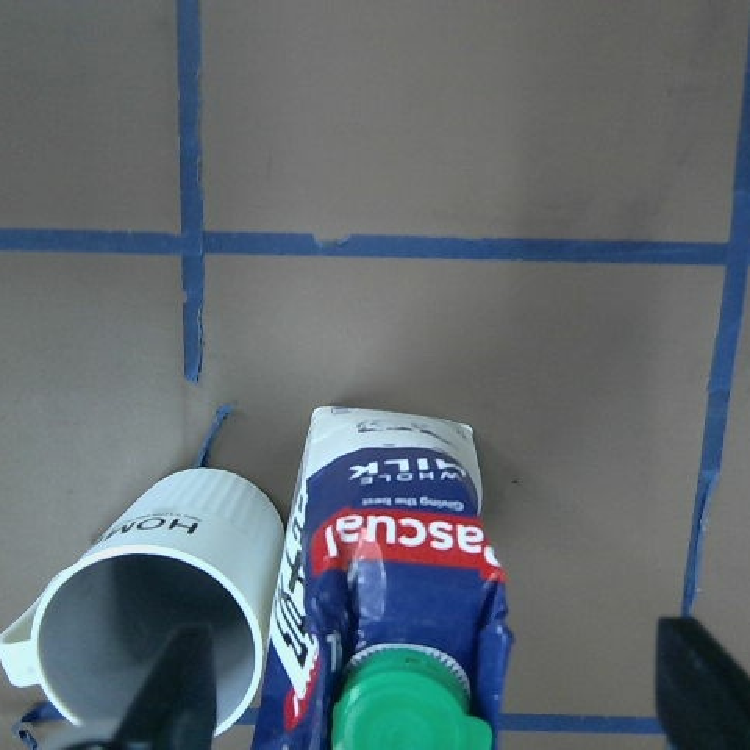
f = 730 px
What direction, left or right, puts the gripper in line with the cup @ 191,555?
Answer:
Left
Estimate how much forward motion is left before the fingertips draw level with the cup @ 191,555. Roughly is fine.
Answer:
0.09 metres
